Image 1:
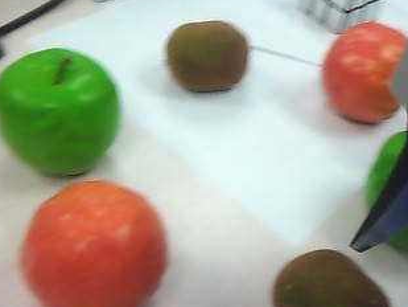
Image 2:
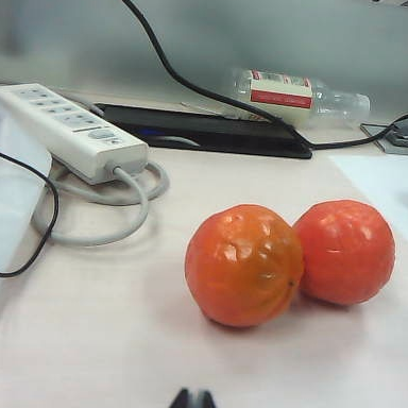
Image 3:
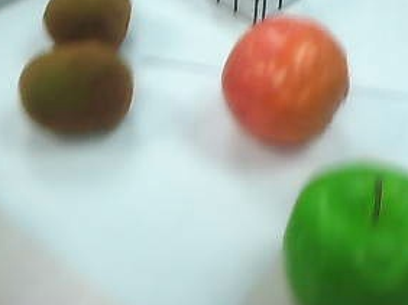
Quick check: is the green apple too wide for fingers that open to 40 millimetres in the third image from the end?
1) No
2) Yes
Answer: 2)
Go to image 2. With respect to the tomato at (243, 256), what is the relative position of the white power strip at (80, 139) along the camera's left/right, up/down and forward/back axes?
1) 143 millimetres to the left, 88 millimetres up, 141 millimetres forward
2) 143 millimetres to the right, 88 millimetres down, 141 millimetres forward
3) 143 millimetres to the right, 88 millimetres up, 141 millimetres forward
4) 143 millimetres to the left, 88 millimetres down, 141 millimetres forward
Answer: 1)
